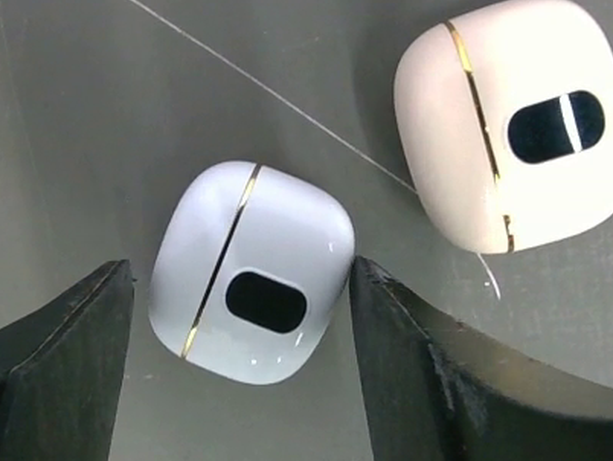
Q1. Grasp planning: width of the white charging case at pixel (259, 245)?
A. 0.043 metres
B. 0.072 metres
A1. A

